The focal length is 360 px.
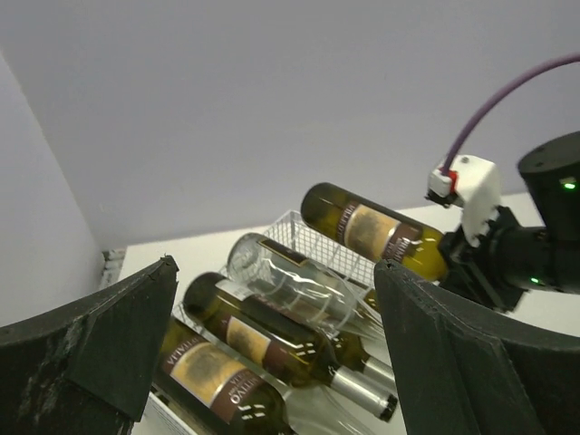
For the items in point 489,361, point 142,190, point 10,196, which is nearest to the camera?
point 489,361

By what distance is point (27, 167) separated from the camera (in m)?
0.584

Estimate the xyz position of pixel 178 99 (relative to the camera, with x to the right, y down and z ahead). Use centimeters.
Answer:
(-21.3, -22.9, 65.9)

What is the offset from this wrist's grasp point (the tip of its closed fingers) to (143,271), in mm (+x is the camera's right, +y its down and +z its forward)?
(-46, -1, -24)

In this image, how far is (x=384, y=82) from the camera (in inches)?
27.91

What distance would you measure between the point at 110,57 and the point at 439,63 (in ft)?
2.018

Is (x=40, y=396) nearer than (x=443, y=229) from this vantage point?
Yes

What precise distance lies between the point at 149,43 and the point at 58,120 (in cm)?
22.5

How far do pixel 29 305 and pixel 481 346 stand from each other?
646 mm

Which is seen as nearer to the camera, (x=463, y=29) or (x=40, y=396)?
(x=40, y=396)

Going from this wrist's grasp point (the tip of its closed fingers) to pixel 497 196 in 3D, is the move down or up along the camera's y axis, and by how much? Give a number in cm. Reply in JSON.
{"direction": "up", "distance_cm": 4.3}

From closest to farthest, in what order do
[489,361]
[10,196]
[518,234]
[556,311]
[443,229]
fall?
[489,361], [518,234], [10,196], [556,311], [443,229]

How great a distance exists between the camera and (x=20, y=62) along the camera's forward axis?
1.899 feet

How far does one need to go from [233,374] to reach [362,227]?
236 mm

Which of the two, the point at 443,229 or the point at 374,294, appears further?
the point at 443,229

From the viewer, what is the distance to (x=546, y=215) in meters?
0.275

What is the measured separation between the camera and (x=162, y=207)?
2.580 ft

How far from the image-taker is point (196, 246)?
0.811 m

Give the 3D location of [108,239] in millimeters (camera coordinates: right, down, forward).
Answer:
(-422, 41, 808)

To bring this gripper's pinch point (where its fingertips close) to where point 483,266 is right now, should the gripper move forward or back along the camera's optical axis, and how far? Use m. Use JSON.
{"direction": "forward", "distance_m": 0.193}

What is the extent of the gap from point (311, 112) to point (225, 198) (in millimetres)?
268

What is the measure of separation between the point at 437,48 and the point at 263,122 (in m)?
0.370

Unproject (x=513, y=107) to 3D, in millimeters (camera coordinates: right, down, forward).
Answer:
(499, -259, 793)

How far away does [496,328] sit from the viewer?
0.248 feet

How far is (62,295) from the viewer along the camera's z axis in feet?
2.061

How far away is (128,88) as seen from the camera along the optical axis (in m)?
0.632

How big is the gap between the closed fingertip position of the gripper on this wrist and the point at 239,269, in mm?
374
